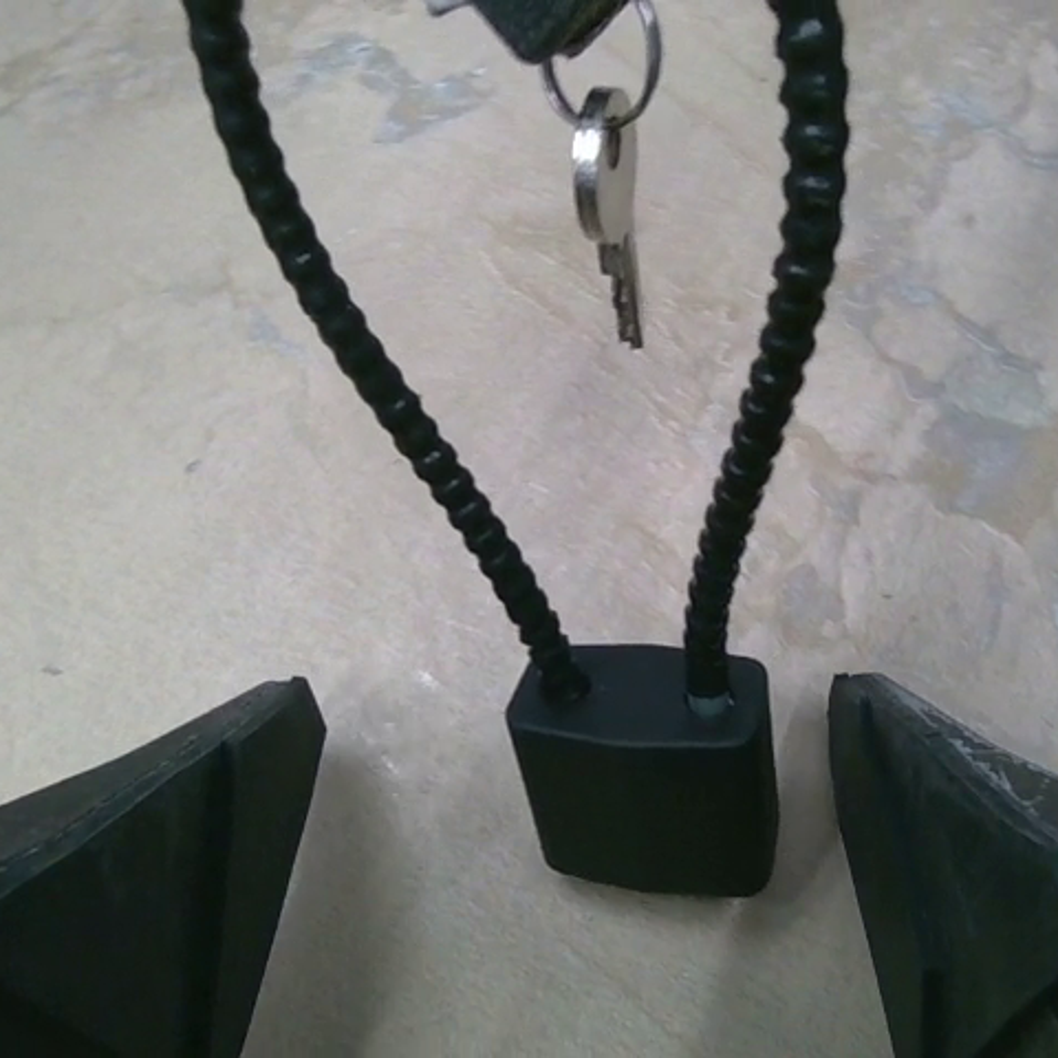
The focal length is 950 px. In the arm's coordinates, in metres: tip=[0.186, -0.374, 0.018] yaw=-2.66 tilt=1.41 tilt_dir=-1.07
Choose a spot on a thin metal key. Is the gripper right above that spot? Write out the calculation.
Thin metal key: pixel (600, 142)
Spot straight below the gripper: (575, 698)
Gap right in the picture ≈ 0.013 m
Gap up in the picture ≈ 0.020 m
Picture right, in the arm's axes = (cos(yaw), sin(yaw)) = (cos(-2.66), sin(-2.66)) = (-0.886, -0.463)
Picture up, in the arm's axes = (-sin(yaw), cos(yaw)) = (0.463, -0.886)
Move = gap right × picture right + gap up × picture up = 0.013 × (-0.886, -0.463) + 0.020 × (0.463, -0.886) = (-0.002, -0.024) m
Target = tip + move = (0.186, -0.374) + (-0.002, -0.024) = (0.184, -0.398) m
Length of the move = √((-0.002)² + (-0.024)²) = 0.024 m
Lined up (within 0.02 m)? 0.024 ≥ 0.02, so no
